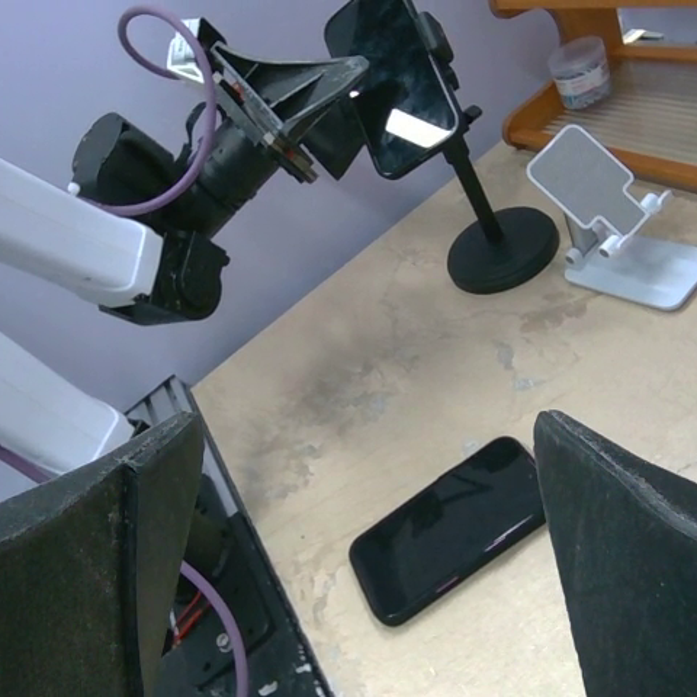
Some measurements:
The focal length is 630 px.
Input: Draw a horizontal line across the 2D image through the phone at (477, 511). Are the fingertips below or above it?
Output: above
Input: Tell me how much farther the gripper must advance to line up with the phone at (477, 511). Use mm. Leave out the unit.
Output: 108
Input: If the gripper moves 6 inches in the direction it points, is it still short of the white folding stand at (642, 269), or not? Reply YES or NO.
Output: YES
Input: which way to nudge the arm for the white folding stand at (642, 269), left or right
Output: right
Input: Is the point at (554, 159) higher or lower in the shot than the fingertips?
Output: higher
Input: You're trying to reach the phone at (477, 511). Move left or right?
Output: right
